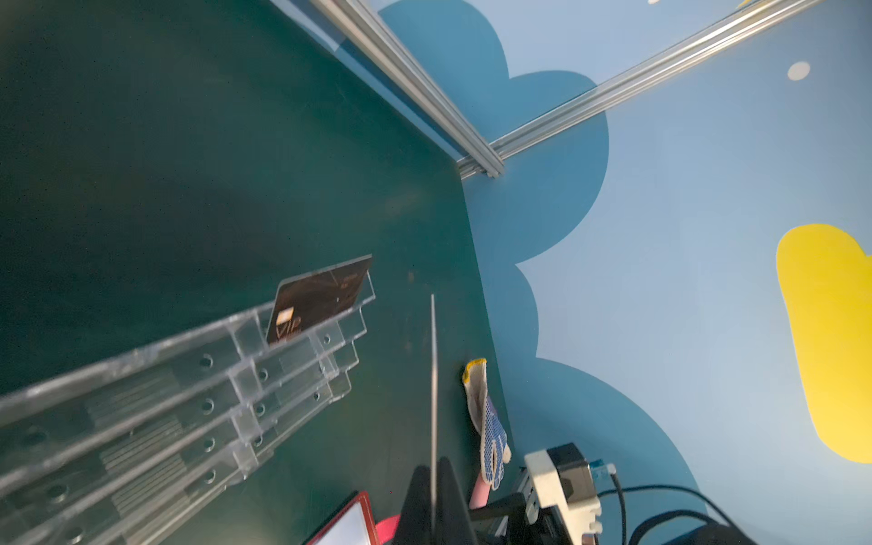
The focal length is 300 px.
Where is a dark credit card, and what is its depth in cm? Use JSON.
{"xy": [313, 296], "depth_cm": 20.4}
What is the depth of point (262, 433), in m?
0.244
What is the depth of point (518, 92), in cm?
57.2
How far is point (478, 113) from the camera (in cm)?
60.2
